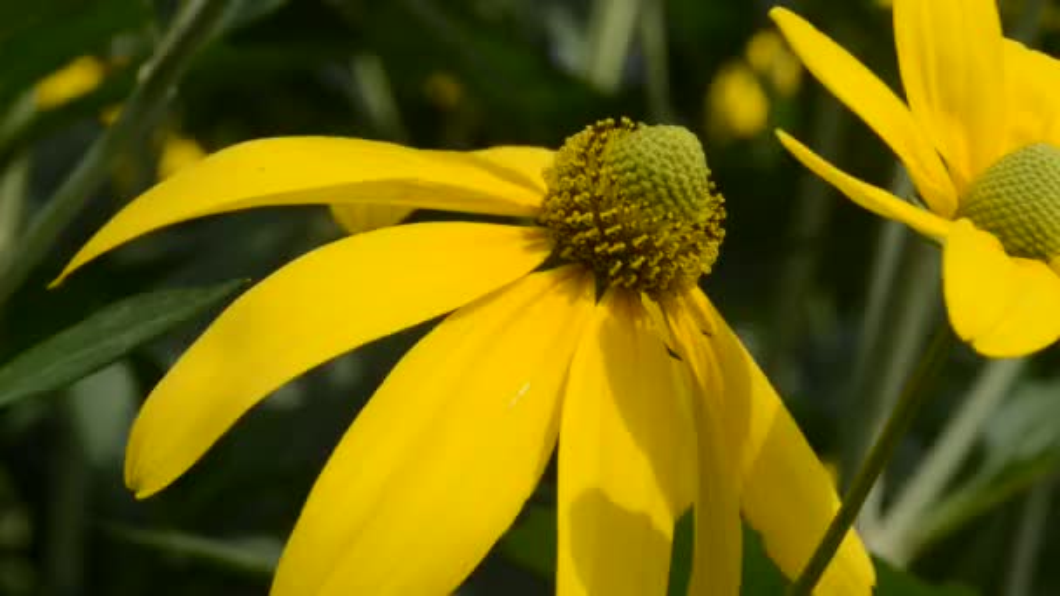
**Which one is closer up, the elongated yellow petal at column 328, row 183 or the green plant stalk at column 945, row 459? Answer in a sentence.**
In the comparison between the elongated yellow petal at column 328, row 183 and the green plant stalk at column 945, row 459, the closer to the camera is the elongated yellow petal.

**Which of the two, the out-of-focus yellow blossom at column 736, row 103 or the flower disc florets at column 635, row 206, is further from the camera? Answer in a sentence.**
Comparing the flower disc florets at column 635, row 206 and the out-of-focus yellow blossom at column 736, row 103, the more distant object is the out-of-focus yellow blossom.

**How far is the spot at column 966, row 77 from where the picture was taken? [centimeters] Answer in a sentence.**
The spot at column 966, row 77 appears at a camera distance of 31.6 centimeters.

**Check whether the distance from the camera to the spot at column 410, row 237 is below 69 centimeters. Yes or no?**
yes

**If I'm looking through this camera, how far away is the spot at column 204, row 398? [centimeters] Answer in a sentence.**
Seen from the camera, the spot at column 204, row 398 lies at a depth of 28.1 centimeters.

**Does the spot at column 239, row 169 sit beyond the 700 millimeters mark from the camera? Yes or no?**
no

